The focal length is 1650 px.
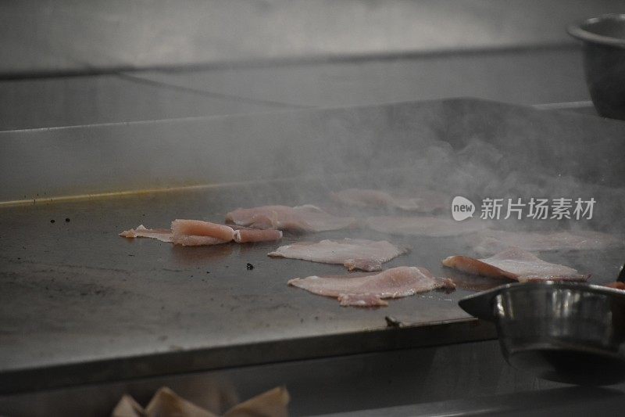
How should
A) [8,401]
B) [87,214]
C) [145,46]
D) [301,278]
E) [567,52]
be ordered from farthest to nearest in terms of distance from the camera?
[567,52] > [145,46] > [87,214] > [301,278] > [8,401]

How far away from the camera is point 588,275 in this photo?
4.61m

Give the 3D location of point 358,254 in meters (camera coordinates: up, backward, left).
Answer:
(-0.13, -4.82, -0.13)

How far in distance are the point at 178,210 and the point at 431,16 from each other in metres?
2.71

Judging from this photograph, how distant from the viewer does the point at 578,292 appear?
3.34 m

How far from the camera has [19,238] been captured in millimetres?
4977

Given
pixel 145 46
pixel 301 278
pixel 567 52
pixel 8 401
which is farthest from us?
pixel 567 52

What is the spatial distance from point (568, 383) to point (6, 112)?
3.34 meters

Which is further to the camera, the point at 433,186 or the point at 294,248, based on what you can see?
the point at 433,186

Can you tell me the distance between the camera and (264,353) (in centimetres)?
355

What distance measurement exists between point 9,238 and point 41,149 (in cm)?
86

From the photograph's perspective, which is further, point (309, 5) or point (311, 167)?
point (309, 5)

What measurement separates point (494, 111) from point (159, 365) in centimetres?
325

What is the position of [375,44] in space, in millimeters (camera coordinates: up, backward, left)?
(773, -7793, -298)

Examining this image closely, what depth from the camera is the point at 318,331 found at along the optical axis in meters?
3.71

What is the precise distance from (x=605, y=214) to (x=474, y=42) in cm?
278

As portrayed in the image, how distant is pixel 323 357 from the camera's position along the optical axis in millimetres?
3619

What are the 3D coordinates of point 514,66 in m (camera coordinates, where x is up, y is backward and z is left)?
(0.73, -8.43, -1.03)

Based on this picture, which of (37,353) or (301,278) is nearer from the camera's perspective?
(37,353)

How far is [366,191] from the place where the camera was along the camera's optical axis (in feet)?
19.2

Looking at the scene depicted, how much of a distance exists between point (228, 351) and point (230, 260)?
1239mm

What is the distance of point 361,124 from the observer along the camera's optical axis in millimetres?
6437

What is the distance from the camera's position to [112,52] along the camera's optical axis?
6.82m
